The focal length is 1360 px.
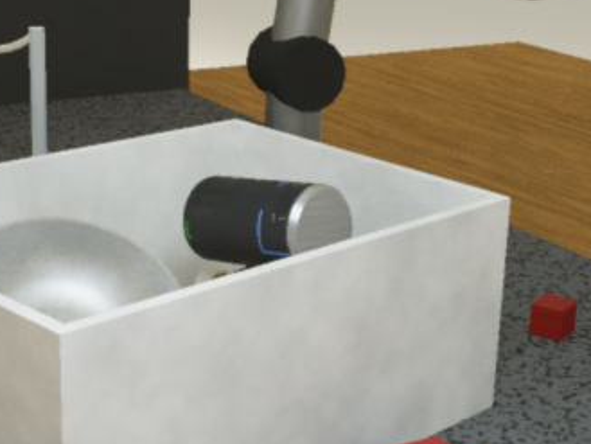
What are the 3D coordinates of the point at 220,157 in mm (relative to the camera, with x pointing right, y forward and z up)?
(-65, 1187, 56)

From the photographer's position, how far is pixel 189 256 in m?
1.190

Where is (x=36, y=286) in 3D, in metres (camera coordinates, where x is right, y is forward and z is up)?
(-0.183, 0.980, -0.046)

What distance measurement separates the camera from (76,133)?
180.8cm

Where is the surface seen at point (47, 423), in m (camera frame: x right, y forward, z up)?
(-0.136, 0.758, -0.110)

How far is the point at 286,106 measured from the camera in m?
1.519

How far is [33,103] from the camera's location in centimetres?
147.0

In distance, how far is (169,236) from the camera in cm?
116.8

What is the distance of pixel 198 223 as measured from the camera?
102.3 cm

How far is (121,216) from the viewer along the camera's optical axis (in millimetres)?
1125

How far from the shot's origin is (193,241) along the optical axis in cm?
103.5

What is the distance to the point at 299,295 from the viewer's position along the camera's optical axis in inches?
33.88
